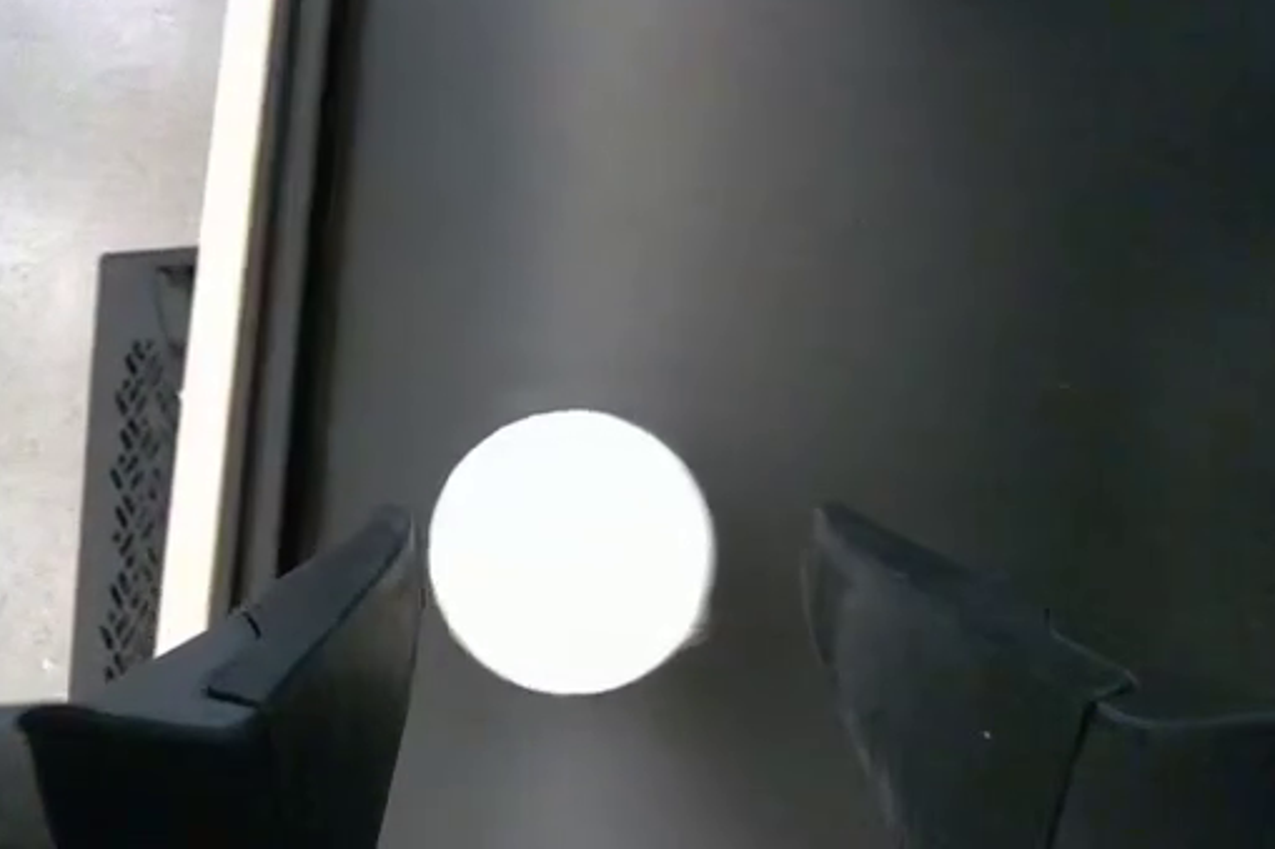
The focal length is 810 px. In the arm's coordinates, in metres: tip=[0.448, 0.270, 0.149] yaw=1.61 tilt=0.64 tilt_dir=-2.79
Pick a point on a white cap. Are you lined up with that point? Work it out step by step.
White cap: at (569, 549)
Where the gripper would land if lowered straight down: (625, 556)
Error right in the picture: about -0.008 m
Error up in the picture: about 0.001 m
Picture right, in the arm's axes = (cos(yaw), sin(yaw)) = (cos(1.61), sin(1.61)) = (-0.039, 0.999)
Picture up, in the arm's axes = (-sin(yaw), cos(yaw)) = (-0.999, -0.039)
Move = error right * picture right + error up * picture up = -0.008 * (-0.039, 0.999) + 0.001 * (-0.999, -0.039) = (-0.001, -0.008) m
Goal = tip + move = (0.448, 0.270) + (-0.001, -0.008) = (0.447, 0.262) m
Distance to move = sqrt((-0.001)^2 + (-0.008)^2) = 0.008 m
Lined up (within 0.02 m)? 0.008 < 0.02, so yes
